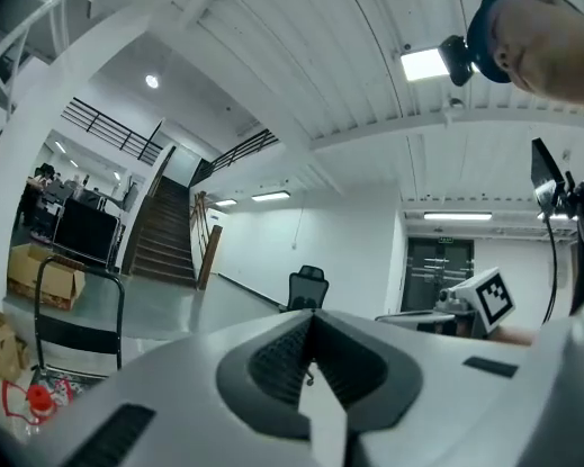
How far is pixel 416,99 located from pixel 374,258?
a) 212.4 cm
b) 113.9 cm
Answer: a
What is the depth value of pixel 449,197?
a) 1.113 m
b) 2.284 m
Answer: b
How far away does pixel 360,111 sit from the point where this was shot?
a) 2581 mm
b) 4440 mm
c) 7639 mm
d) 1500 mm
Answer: d
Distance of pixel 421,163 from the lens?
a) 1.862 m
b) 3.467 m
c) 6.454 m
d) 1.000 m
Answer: a
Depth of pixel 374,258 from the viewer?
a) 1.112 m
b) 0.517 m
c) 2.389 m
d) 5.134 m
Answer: c
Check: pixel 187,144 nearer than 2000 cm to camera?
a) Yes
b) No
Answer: a
